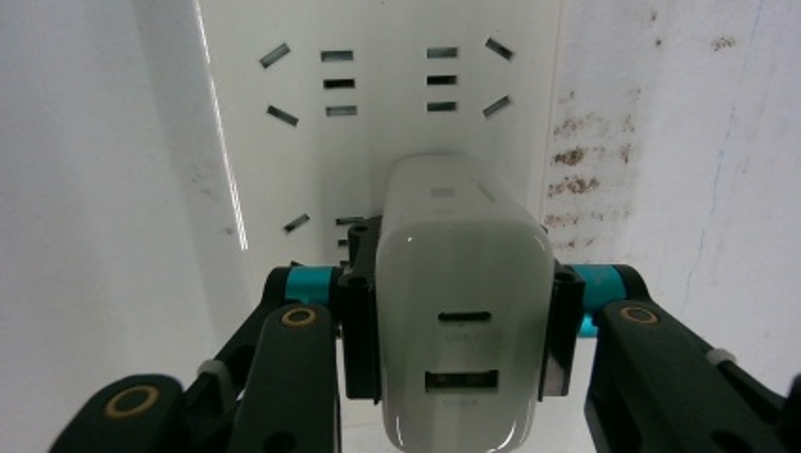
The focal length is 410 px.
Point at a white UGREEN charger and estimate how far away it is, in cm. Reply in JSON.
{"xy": [465, 257], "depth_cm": 7.0}
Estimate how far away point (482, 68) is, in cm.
10.2
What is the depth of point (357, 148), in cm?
10.5
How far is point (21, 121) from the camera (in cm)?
12.0
